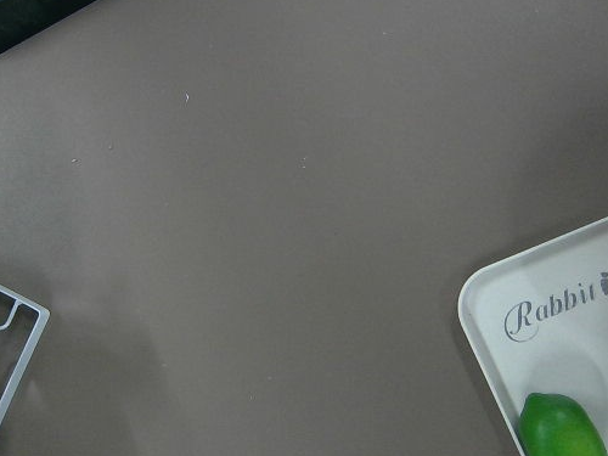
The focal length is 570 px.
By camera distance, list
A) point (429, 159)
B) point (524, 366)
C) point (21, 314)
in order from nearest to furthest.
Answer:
point (524, 366), point (429, 159), point (21, 314)

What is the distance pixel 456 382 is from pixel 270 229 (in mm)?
189

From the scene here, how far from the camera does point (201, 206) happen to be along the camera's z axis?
0.484m

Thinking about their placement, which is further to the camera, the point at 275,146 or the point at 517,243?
the point at 275,146

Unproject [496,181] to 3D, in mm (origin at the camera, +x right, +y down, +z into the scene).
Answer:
(153, -37, 453)

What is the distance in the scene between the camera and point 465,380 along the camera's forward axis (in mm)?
437

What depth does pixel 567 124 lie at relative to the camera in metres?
0.451

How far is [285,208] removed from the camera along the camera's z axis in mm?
474

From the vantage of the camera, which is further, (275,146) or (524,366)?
(275,146)

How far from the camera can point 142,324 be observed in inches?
18.82

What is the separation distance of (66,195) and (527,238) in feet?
1.291

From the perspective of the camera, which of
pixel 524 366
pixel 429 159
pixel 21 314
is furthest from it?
pixel 21 314

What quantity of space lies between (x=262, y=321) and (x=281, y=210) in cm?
9.3

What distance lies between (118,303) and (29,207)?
0.125 m

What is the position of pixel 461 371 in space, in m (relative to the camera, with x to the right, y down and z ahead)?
(0.120, 0.110, 0.438)

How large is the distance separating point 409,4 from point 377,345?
28.7 centimetres

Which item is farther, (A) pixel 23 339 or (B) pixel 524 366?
(A) pixel 23 339

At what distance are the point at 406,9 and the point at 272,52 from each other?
0.393 feet

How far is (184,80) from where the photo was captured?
50.2 cm

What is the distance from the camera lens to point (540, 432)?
0.387 meters

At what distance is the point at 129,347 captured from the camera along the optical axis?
477 mm

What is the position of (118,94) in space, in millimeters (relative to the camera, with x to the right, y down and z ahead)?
(-169, -122, 510)

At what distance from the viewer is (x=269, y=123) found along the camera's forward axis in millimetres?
486
